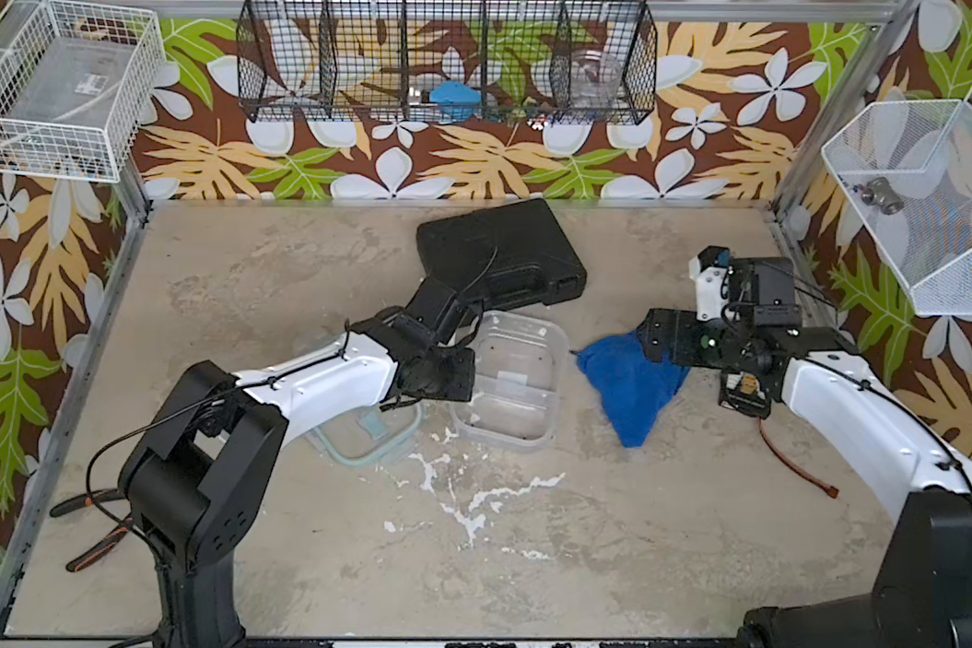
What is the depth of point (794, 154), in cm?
118.4
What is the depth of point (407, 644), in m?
0.786
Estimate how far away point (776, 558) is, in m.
0.847
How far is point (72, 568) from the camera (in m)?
0.823
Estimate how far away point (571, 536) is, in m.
0.863
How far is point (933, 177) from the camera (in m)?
0.898
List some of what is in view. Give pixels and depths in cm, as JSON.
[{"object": "blue item in basket", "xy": [459, 101], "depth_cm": 95.8}, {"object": "white wire basket", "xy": [64, 88], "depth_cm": 86.6}, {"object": "black plastic tool case", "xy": [521, 253], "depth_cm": 109.0}]
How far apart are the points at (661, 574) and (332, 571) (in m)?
0.408
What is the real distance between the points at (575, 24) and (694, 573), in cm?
74.5
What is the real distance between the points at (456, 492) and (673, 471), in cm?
30.0
